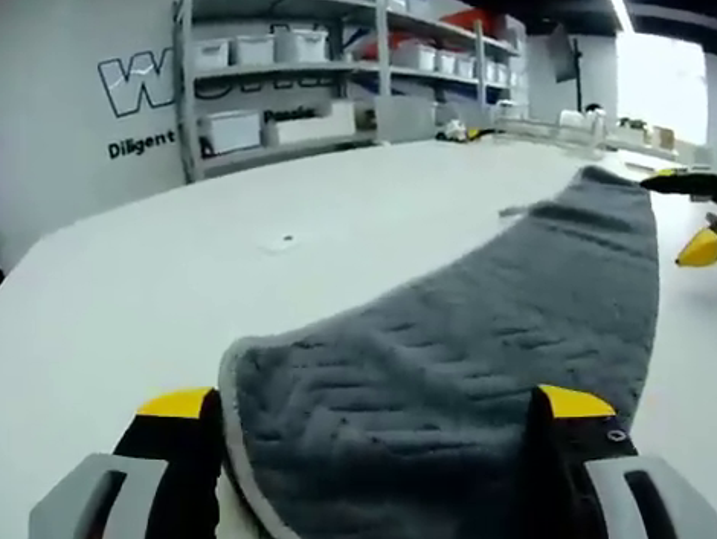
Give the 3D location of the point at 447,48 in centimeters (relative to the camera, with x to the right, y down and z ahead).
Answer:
(108.9, -274.2, 323.8)

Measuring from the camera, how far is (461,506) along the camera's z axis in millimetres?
88

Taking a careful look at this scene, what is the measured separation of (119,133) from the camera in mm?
1691

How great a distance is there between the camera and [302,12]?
6.612ft

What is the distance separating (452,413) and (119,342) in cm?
23.2

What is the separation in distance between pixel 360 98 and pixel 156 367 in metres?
3.143

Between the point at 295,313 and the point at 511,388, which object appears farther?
the point at 295,313

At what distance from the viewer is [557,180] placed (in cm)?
53.4

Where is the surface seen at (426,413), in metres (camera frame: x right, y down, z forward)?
(0.029, 0.063, 0.130)

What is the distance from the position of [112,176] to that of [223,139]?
91.1 cm

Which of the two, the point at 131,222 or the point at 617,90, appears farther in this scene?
the point at 617,90

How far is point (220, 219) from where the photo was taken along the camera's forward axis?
1.475ft

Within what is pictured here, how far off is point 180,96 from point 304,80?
3.568ft

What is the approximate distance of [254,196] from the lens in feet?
1.841

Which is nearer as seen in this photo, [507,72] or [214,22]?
[214,22]

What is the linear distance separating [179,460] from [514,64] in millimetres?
5373

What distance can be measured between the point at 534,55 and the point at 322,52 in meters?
4.684

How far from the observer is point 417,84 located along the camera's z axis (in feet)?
10.645

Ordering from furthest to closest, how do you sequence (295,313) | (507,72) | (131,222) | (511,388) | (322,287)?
(507,72) → (131,222) → (322,287) → (295,313) → (511,388)

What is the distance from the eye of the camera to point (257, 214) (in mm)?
452

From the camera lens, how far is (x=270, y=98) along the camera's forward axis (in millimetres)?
2339

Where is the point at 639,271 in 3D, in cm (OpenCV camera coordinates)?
(25.9, 0.6, 21.5)

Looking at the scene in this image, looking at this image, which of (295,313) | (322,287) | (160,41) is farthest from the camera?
(160,41)
